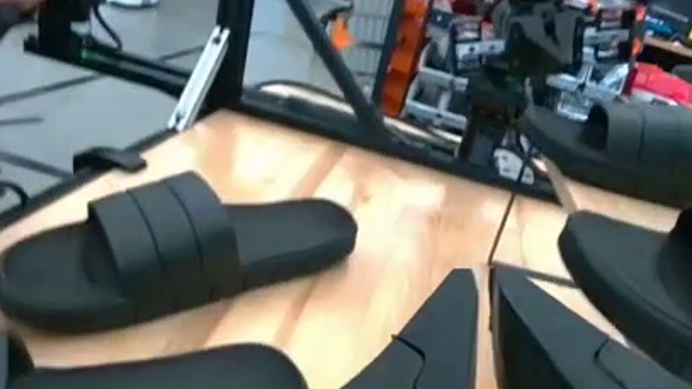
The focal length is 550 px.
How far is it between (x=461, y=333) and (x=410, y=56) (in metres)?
2.355

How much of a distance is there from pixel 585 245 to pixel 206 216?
9.80 inches

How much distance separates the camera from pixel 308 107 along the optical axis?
0.770m

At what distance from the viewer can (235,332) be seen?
15.10 inches

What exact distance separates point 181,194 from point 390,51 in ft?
6.957

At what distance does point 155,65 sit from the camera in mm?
797

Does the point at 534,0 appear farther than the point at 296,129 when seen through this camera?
No

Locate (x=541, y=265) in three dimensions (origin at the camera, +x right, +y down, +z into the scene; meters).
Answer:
(0.202, 0.074, 0.545)

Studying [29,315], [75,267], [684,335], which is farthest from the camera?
[75,267]

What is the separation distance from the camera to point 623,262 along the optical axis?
22.4cm

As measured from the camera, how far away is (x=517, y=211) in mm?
656

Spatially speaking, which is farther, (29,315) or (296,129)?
(296,129)

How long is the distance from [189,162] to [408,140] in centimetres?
28.1

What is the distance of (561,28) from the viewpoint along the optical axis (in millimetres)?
489

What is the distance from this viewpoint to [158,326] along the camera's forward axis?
37.5 centimetres

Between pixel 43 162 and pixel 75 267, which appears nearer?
pixel 75 267

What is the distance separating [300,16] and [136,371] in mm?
499

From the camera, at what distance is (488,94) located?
27.21 inches

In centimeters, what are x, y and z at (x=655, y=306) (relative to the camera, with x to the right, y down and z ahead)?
(11.9, 4.4, 19.7)

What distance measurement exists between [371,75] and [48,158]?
50.66 inches

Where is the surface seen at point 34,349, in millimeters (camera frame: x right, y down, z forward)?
(-176, 89, 343)

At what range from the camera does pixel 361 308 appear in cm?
43.0

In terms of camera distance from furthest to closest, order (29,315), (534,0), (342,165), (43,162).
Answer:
1. (43,162)
2. (342,165)
3. (534,0)
4. (29,315)
